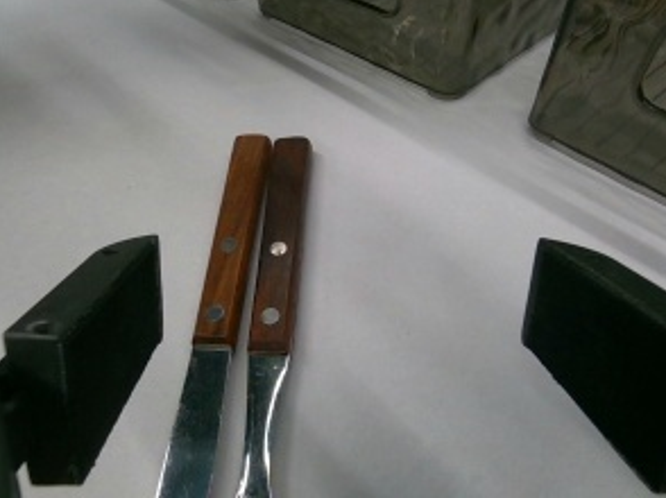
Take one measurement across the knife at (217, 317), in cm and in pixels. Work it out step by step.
True size ≈ 1.3 cm
Opposite edges: (198, 314), (238, 322)
Size in pixels = √((238 − 198)² + (322 − 314)²) = 41 px
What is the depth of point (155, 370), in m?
0.154
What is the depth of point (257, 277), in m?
0.163
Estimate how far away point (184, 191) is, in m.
0.207
